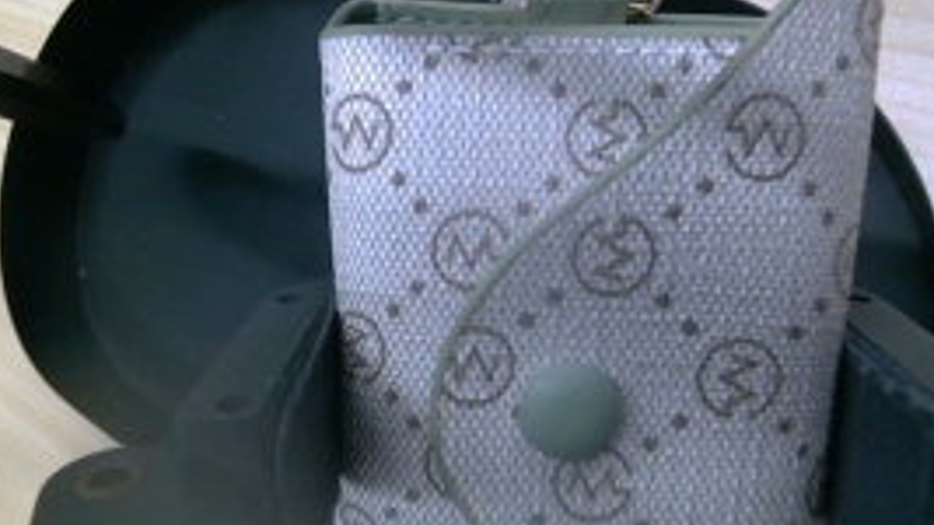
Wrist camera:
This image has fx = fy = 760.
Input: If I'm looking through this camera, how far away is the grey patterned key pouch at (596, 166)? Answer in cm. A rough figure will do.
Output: The grey patterned key pouch at (596, 166) sits about 7cm away.
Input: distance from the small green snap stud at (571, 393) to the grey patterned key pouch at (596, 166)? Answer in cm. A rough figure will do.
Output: 2cm or so.
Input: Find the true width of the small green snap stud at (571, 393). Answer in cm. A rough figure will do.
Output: It measures about 1cm.
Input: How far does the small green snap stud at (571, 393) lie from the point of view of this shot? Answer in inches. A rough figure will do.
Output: 3in or so.
